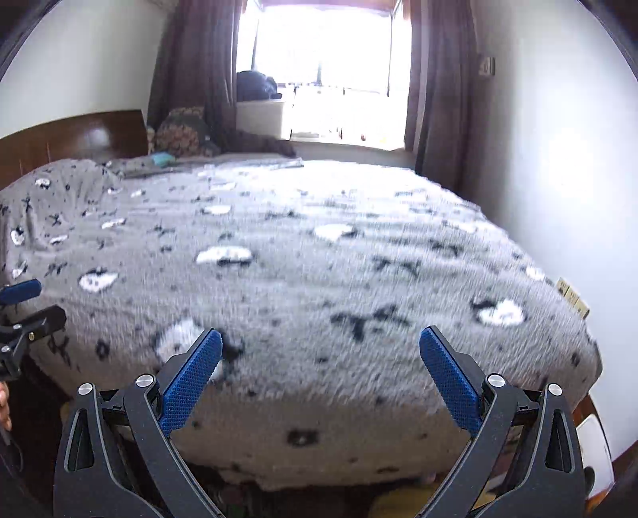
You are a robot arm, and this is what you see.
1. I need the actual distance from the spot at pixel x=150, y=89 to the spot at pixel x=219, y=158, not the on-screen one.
roughly 3.4 feet
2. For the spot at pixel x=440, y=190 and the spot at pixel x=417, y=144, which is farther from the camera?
the spot at pixel x=417, y=144
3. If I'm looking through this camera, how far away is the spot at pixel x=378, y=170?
roughly 4.0 feet
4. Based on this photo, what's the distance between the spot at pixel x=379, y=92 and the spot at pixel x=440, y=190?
roughly 6.1 feet
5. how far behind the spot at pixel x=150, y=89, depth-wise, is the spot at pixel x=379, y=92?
roughly 2.4 feet
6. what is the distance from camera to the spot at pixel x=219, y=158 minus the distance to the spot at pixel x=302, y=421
roughly 4.2 feet
